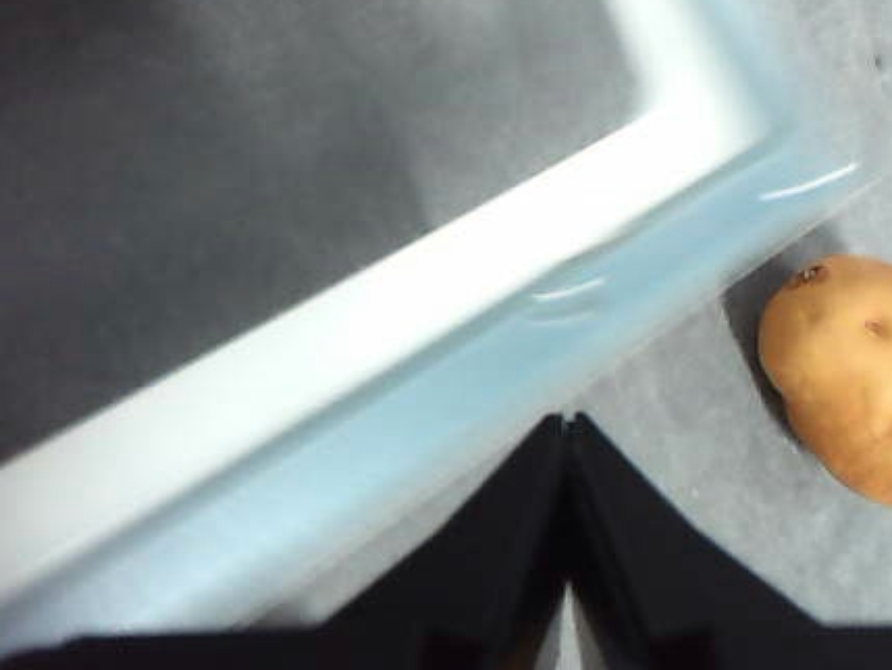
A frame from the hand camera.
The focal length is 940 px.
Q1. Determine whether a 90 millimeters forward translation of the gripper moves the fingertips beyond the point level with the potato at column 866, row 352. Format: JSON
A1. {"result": false}

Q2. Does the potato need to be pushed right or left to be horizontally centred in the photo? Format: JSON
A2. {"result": "left"}

